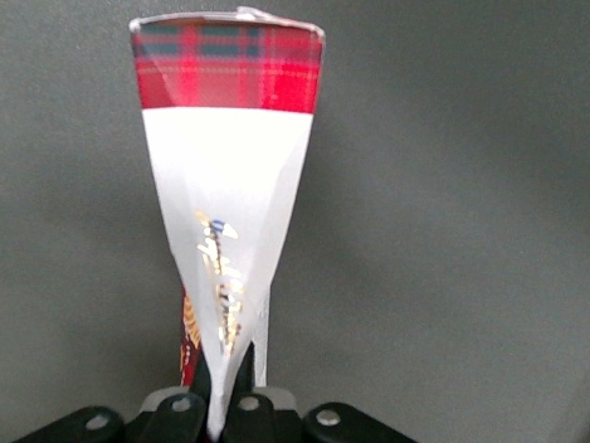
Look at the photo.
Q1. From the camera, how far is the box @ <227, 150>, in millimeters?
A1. Looks like 108mm.

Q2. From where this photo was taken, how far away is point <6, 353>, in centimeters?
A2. Looks like 21.2cm.

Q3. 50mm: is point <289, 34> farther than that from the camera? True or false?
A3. True

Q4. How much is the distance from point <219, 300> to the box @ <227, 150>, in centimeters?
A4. About 3.5cm apart.

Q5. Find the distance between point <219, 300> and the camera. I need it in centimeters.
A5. It's about 11.3cm away.

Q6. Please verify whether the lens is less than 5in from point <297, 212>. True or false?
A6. False

